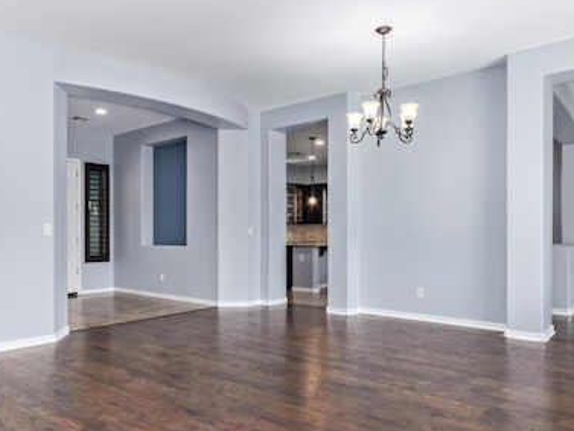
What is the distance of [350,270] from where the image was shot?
19.5 ft

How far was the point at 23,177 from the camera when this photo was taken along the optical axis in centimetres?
414

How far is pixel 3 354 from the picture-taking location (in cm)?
384

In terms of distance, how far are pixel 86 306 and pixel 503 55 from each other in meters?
5.75

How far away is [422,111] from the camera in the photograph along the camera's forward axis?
5726mm

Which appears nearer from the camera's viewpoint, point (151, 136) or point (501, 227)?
point (501, 227)

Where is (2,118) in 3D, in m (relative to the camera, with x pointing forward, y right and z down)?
(4.01, -2.45, -0.84)

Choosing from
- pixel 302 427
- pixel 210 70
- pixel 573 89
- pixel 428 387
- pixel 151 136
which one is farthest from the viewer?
pixel 151 136

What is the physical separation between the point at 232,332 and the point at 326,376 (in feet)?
5.53

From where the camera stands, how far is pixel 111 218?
8.16 meters

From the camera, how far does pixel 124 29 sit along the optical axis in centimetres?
405

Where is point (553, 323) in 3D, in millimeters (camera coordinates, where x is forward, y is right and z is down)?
(5570, 2918, 1204)

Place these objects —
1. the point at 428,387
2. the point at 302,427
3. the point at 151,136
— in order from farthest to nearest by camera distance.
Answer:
1. the point at 151,136
2. the point at 428,387
3. the point at 302,427

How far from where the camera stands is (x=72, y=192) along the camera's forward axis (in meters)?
7.65

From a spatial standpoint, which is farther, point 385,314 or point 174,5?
point 385,314

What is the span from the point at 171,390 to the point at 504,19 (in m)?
3.78

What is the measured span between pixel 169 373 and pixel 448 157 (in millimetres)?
3823

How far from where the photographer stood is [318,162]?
38.4 ft

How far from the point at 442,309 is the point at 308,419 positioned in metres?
3.34

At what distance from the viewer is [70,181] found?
25.1ft

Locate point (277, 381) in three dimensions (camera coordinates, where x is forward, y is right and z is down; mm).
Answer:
(3305, -71, 1147)

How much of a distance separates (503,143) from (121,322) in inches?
178

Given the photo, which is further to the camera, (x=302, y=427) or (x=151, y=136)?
(x=151, y=136)
